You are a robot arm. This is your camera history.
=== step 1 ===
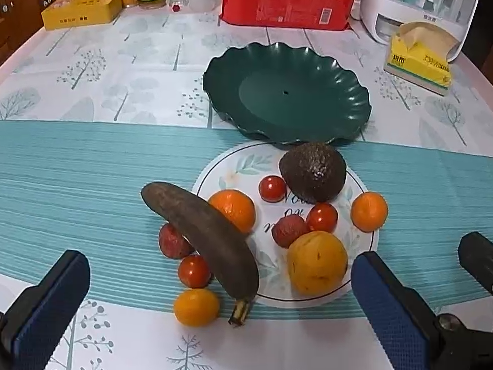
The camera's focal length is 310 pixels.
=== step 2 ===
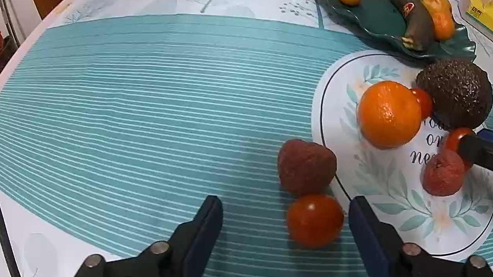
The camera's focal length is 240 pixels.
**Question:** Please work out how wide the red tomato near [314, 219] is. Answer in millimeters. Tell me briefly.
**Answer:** About 29 mm across.

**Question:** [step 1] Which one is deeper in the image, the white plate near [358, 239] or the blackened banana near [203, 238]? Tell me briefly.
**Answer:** Probably the white plate.

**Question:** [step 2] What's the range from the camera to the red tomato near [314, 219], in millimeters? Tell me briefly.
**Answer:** It's roughly 111 mm from the lens.

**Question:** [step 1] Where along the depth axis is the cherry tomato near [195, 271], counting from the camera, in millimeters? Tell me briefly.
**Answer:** About 245 mm.

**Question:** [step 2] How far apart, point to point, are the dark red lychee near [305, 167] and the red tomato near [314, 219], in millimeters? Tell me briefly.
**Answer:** Around 27 mm.

